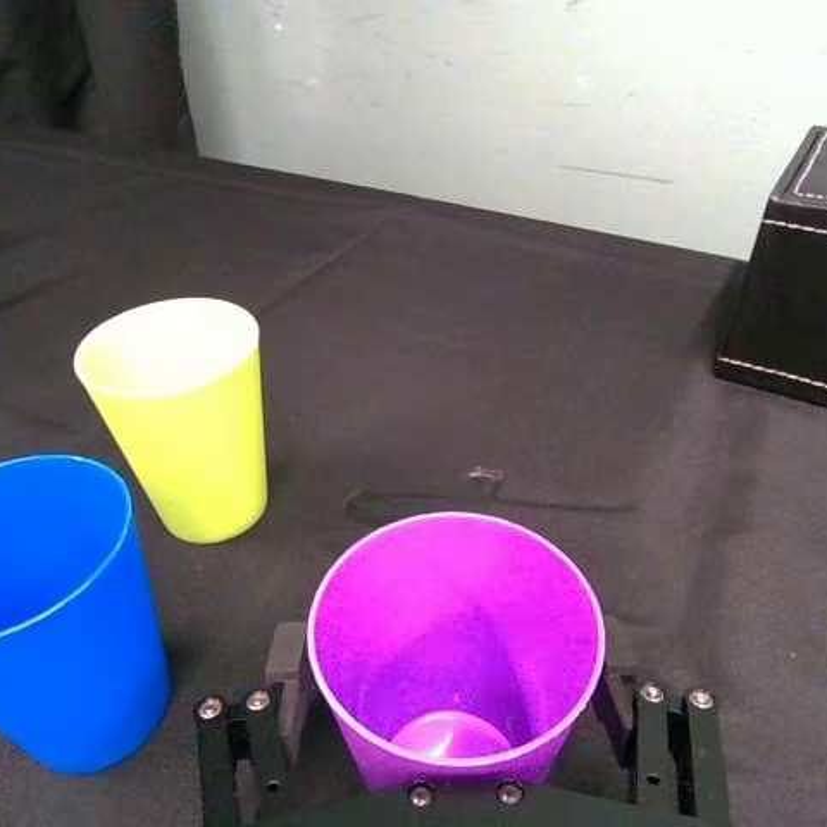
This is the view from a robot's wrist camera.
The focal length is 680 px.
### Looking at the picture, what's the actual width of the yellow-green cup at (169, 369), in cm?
It's about 5.3cm across.

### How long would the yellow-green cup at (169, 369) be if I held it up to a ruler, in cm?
9.2cm, roughly.

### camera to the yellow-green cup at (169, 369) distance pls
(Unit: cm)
27.0cm, roughly.

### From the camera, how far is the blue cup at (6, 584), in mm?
About 206mm.

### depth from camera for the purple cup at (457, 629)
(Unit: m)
0.184m.

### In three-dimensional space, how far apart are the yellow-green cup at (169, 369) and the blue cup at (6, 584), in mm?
Roughly 100mm.

